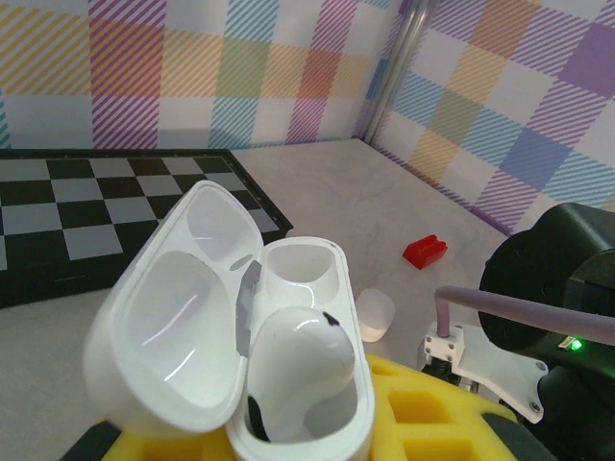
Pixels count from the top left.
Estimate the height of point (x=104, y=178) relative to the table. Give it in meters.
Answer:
0.041 meters
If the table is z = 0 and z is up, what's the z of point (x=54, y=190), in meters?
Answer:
0.041 meters
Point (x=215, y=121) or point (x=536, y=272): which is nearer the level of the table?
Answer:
Point (x=215, y=121)
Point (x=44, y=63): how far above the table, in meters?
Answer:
0.112 meters
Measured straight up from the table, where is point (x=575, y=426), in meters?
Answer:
0.123 meters
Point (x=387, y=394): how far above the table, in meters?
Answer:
0.221 meters
